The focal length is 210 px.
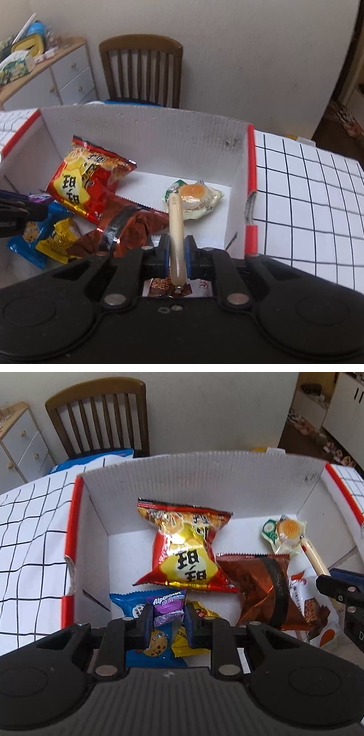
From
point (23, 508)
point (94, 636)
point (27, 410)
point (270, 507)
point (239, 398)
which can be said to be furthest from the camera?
point (239, 398)

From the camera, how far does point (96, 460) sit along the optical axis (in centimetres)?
30.6

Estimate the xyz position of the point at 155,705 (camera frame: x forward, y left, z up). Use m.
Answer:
(0.044, 0.006, -0.040)

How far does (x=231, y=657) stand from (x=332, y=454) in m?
2.507

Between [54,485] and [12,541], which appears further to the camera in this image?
[54,485]

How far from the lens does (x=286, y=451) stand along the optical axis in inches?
63.31

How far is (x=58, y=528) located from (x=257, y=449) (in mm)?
1180

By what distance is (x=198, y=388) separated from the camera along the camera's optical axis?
2.357ft

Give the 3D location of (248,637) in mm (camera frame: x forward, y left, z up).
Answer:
(88, -32, -39)

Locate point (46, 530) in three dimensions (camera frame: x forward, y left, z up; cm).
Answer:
(25.1, 19.0, 3.4)

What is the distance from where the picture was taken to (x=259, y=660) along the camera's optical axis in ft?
0.232

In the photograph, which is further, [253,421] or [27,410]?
[253,421]

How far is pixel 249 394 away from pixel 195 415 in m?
0.301

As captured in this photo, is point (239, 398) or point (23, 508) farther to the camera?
point (239, 398)

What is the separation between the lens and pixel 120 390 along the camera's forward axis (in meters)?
0.595

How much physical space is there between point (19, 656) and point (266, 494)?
0.267 m

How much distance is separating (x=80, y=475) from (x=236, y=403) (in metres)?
0.989

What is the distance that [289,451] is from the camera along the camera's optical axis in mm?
1612

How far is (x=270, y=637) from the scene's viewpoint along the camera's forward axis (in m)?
0.083

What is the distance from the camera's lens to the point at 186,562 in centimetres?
18.3

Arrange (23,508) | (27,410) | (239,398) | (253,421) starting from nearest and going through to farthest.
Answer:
1. (23,508)
2. (27,410)
3. (239,398)
4. (253,421)

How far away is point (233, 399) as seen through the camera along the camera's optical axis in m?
0.782

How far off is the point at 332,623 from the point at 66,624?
0.846ft
